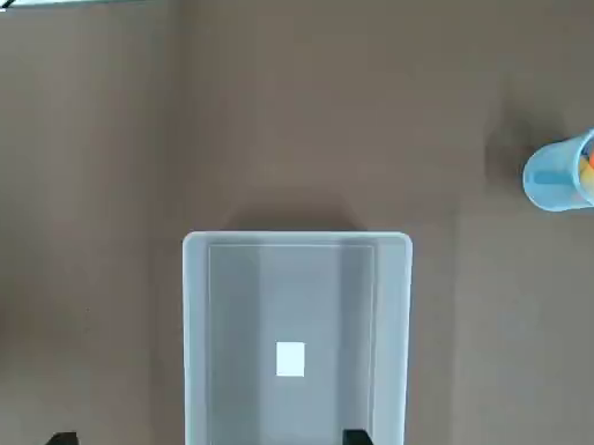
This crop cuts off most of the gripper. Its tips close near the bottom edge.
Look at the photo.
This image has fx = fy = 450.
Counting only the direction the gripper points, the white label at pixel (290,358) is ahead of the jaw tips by 41.8 centimeters.
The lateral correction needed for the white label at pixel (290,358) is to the right.
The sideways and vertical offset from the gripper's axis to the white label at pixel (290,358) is 7.3 centimeters to the right and 10.1 centimeters down.
